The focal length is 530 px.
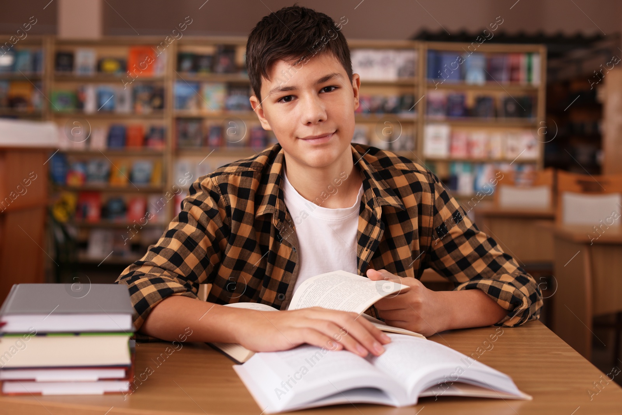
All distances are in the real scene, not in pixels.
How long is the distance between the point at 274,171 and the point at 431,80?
4.49m

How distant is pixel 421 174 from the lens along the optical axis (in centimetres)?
138

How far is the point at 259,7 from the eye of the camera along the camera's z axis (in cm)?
780

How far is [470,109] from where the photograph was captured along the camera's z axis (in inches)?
220

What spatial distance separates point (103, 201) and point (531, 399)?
18.5ft

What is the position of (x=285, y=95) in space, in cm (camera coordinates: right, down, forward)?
(-6, -25, 120)

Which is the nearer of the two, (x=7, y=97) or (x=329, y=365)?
(x=329, y=365)

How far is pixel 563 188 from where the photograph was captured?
10.7 feet

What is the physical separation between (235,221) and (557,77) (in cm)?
846

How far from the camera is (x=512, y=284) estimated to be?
3.74 feet

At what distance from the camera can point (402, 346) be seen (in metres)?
0.78

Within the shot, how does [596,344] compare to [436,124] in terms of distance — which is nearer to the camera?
[596,344]

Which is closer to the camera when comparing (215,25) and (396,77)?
(396,77)

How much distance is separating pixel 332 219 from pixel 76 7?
5.54 metres

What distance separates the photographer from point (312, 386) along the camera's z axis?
648mm

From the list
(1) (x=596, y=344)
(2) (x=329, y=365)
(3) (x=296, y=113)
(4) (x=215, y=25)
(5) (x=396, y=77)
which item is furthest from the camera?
(4) (x=215, y=25)

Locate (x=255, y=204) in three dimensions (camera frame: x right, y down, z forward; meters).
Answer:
(-0.13, -0.01, 1.28)

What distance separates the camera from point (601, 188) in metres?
3.24

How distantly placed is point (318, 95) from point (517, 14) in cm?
796

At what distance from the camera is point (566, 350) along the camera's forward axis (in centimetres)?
92

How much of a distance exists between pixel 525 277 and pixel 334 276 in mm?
474

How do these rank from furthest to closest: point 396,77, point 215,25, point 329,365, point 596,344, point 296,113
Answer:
point 215,25 > point 396,77 > point 596,344 > point 296,113 > point 329,365

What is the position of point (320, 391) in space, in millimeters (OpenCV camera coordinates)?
(11, 224, 650)
